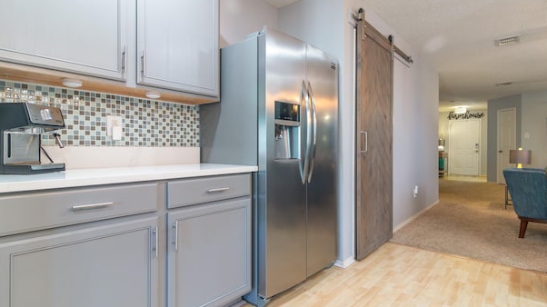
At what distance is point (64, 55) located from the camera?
1446 millimetres

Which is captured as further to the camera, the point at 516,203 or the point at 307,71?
the point at 516,203

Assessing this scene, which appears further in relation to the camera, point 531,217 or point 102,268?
point 531,217

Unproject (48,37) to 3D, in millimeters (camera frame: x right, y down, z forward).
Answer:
(-1041, -537, 1396)

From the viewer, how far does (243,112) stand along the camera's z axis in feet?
6.65

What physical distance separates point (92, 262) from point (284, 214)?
1.13 m

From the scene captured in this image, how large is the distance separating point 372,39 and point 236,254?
7.96 feet

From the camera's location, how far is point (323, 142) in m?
2.38

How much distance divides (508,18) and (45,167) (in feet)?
14.5

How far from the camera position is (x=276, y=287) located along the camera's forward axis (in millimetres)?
1973

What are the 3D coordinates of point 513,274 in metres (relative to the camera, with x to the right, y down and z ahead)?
(2.00, 1.01, 2.42)

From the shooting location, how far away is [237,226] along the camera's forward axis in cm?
186

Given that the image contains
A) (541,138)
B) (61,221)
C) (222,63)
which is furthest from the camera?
(541,138)

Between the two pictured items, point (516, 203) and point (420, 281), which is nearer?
point (420, 281)

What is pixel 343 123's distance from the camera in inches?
104

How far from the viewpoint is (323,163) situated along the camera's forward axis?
7.83 ft

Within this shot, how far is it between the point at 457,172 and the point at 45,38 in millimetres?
12543

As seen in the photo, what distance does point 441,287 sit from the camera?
221cm

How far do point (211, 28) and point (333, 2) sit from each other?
120 cm

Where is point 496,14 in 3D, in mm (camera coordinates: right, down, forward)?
(2423, -1504, 3159)

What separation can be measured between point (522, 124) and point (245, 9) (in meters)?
8.49

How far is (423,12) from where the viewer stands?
3.12 metres

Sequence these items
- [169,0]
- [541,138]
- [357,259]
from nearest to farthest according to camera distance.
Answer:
[169,0]
[357,259]
[541,138]
